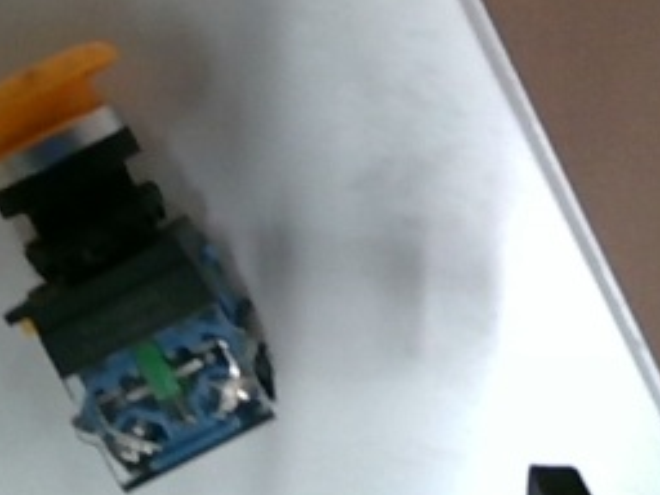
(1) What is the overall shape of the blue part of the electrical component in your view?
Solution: Boxy, roughly a rectangular block
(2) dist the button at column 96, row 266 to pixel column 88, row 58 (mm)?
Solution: 39 mm
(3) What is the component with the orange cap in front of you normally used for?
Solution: Switching an electrical circuit by hand
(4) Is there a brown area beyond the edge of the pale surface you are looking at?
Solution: Yes, there is a brown area beyond the edge at the right.
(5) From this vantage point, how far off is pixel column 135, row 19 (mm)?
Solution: 215 mm
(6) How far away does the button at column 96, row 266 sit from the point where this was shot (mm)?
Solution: 189 mm
